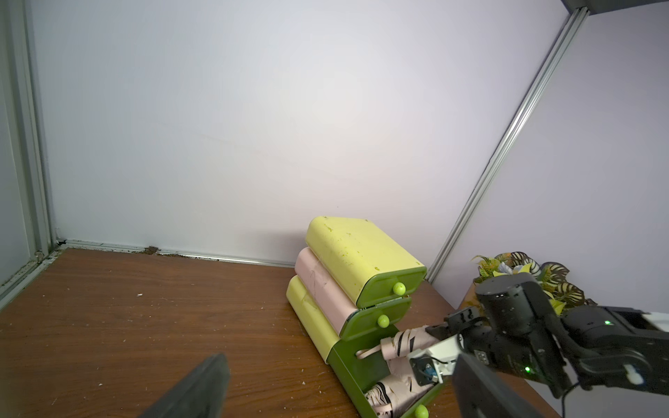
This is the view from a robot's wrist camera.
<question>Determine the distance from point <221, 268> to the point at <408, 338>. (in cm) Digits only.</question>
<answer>45.9</answer>
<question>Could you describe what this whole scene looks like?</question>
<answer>A small set of stacked drawers in yellow, pink and green stands on a brown wood-look surface, with its bottom drawer pulled open. A black robot arm reaches in from the right near some pale pink items with dark stripes. Plain pale walls surround the area, and a leafy green and yellow plant or decoration sits in the right-hand corner.</answer>
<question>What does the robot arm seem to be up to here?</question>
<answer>It seems to be putting a pale pink striped item into an open drawer or taking one out.</answer>
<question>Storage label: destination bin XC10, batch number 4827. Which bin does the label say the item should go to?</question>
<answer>The label says it should go to bin XC10.</answer>
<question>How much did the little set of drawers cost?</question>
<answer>The photo can't tell me what the drawers cost.</answer>
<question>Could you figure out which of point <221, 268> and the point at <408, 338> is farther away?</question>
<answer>point <221, 268></answer>
